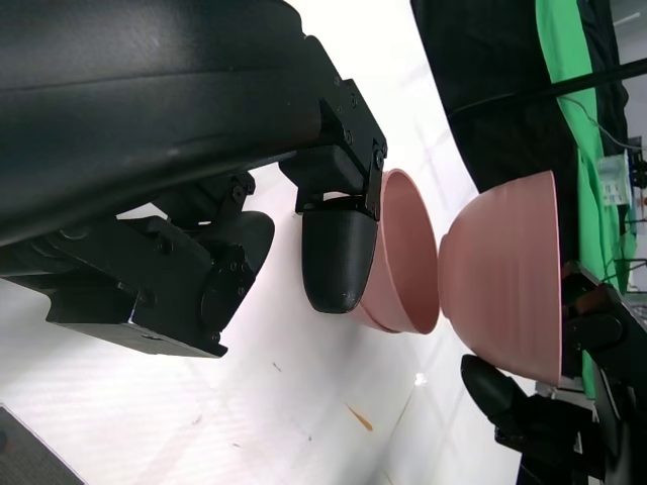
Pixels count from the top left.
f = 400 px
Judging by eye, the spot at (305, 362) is 29.8 centimeters from the camera.
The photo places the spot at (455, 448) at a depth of 47.2 centimeters.
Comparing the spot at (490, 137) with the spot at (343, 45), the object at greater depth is the spot at (490, 137).
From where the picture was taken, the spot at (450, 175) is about 53.1 centimeters away.
